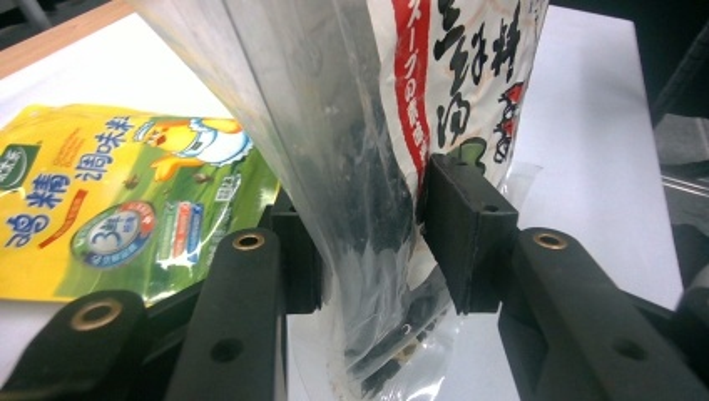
How far does point 159,273 sit from point 44,294 (centimetres)? Tell me briefly.
Answer:
Roughly 5.4 centimeters in a straight line.
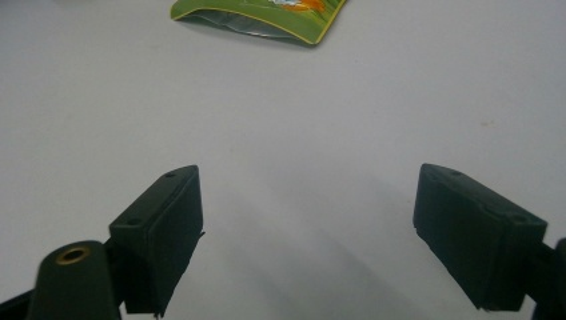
How far does point 204,251 sit from point 260,219 (centimetres)? Tell me briefly.
Answer:
Roughly 2.9 centimeters in a straight line.
